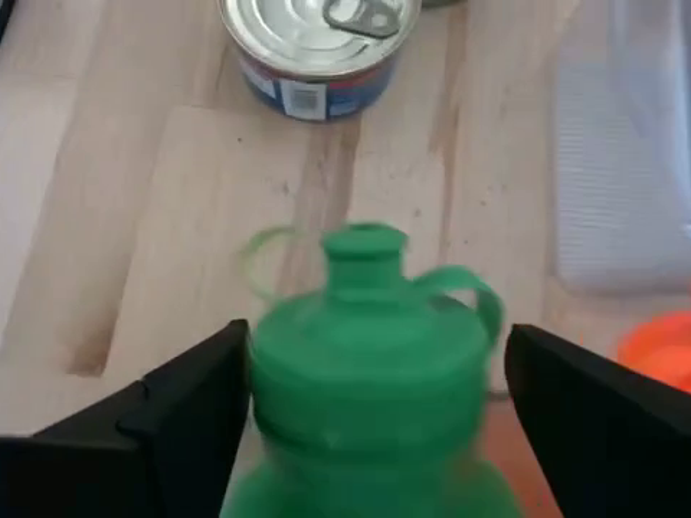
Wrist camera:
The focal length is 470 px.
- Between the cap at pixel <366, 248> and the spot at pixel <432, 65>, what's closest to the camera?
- the cap at pixel <366, 248>
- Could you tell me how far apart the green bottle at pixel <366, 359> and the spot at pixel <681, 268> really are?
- ~20.5 cm
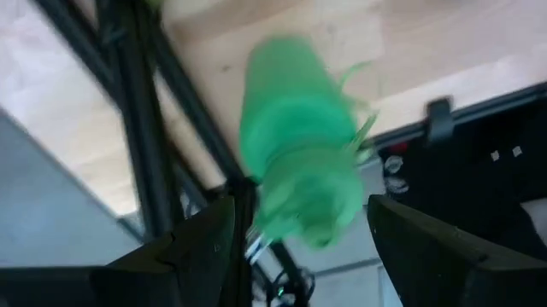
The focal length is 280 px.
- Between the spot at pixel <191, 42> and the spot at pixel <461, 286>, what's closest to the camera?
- the spot at pixel <461, 286>
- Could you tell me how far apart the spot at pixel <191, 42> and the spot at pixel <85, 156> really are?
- ~19.9 cm
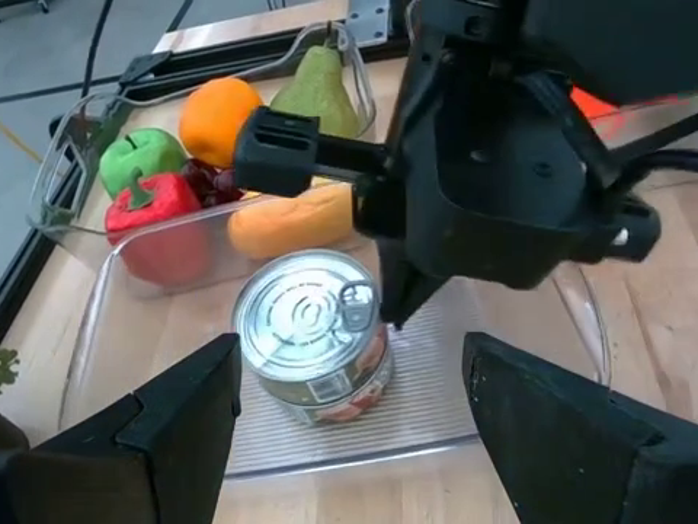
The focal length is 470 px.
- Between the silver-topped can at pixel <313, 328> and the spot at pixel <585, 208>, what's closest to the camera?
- the spot at pixel <585, 208>
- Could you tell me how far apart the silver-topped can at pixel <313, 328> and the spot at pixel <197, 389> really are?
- ~18.0 cm
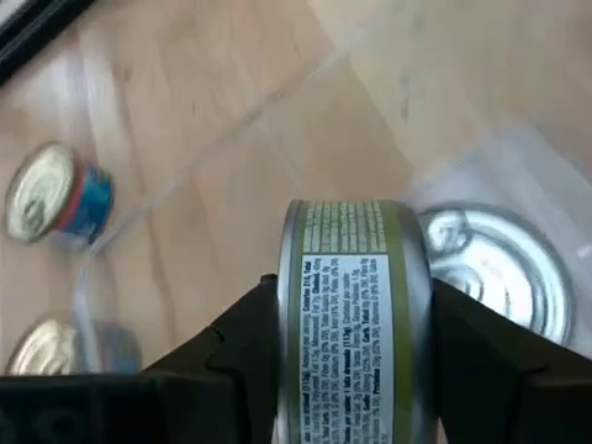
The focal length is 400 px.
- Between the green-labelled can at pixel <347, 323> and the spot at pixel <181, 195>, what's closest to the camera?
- the green-labelled can at pixel <347, 323>
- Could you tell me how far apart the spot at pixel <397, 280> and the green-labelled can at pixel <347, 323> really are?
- ~1.4 cm
